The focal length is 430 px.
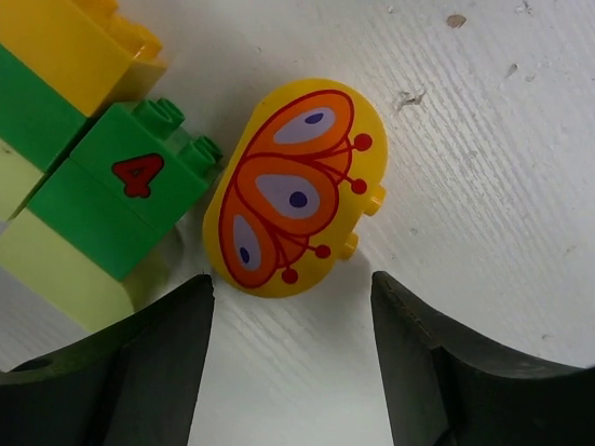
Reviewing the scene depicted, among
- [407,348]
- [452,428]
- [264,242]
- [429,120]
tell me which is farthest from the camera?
[429,120]

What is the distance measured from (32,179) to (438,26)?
125 millimetres

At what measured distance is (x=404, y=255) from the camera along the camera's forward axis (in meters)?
0.155

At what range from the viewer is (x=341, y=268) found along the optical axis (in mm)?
156

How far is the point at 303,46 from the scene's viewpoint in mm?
133

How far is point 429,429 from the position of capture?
0.261 ft

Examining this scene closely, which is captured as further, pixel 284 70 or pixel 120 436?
pixel 284 70

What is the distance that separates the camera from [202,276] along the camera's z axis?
5.60 inches

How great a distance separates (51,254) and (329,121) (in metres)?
0.084

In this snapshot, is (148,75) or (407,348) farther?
(148,75)

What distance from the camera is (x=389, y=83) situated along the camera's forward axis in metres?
0.137

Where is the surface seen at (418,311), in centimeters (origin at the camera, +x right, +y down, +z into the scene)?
(3.0, 2.2, 10.4)

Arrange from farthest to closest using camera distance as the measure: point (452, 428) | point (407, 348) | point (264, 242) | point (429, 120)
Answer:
point (429, 120) → point (264, 242) → point (407, 348) → point (452, 428)

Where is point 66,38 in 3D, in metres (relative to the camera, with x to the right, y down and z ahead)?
(-0.055, -0.044, 0.102)

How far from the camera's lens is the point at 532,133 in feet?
0.467

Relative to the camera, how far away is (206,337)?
5.55 inches

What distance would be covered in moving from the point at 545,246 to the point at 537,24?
0.252ft

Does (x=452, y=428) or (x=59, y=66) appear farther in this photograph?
(x=59, y=66)

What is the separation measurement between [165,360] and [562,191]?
14.1 cm

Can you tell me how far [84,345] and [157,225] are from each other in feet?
0.126

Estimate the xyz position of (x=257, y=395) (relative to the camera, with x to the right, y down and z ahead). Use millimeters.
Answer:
(-16, 70, 171)

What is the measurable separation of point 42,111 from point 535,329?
0.598 feet

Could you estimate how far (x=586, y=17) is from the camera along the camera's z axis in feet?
0.433
